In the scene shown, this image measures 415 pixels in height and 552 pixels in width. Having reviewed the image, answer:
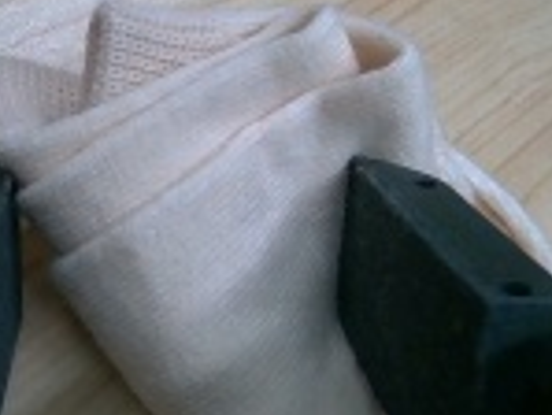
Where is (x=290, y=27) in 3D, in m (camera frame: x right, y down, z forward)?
(0.001, -0.023, 0.105)

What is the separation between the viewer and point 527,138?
16.2 centimetres

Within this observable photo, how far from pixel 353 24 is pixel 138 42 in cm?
3.1

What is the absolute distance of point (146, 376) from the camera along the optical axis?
0.089 m

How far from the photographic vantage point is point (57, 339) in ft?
0.347

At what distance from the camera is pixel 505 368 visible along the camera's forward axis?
0.242ft

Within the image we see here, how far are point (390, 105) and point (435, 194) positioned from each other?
0.056 feet

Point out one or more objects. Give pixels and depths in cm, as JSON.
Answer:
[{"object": "folded pale-pink knitted cloth", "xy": [250, 216], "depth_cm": 9.6}]

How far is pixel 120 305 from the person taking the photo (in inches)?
3.47

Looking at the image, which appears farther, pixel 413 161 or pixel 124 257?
pixel 413 161

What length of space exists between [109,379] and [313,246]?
0.033 meters

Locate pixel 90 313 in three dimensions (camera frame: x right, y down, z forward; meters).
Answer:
(-0.021, 0.012, 0.089)

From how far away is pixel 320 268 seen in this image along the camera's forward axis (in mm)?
101

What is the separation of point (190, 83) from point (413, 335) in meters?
0.038

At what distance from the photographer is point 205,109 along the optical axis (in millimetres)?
97

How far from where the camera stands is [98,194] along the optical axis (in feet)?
0.293
